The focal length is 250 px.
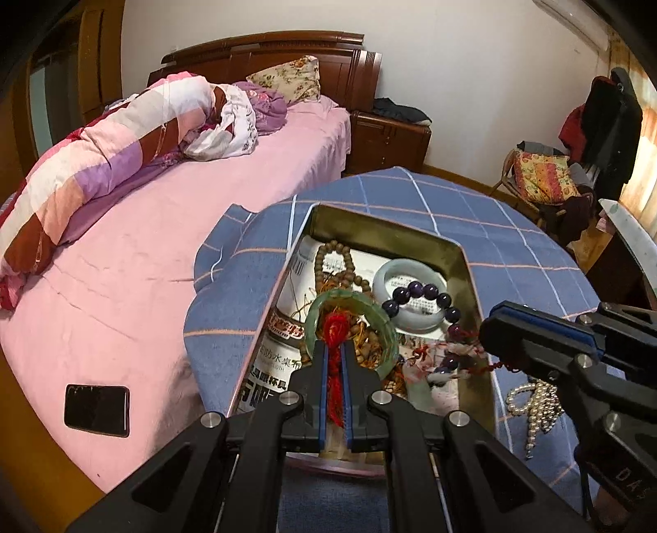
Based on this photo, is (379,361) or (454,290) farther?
(454,290)

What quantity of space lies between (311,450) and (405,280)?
19.4cm

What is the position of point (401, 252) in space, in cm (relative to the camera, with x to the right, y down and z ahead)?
(7.2, -1.4, 24.1)

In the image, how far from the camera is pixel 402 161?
1.560 meters

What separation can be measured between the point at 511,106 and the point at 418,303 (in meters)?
2.234

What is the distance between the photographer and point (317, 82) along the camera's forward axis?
52.09 inches

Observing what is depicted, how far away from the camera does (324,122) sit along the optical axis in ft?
3.912

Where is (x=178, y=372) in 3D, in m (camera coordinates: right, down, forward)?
(-0.204, 0.139, 0.277)

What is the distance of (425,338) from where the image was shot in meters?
0.190

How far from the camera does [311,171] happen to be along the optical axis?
81.8cm

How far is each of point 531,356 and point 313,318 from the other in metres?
0.121

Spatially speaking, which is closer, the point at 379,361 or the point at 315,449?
the point at 315,449

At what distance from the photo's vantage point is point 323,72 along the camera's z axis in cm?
134.3

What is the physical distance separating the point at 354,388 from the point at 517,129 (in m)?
2.398

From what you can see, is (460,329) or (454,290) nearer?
(460,329)

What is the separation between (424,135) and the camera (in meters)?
1.398

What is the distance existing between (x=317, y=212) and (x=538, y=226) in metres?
1.337

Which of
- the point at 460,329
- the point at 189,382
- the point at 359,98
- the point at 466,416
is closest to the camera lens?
the point at 466,416

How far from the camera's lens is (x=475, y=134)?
1610 millimetres

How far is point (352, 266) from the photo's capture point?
8.74 inches

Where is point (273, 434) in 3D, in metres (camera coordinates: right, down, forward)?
(-0.016, 0.047, 0.058)

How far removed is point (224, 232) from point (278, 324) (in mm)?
333

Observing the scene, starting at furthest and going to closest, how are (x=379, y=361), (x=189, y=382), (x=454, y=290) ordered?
(x=189, y=382) → (x=454, y=290) → (x=379, y=361)
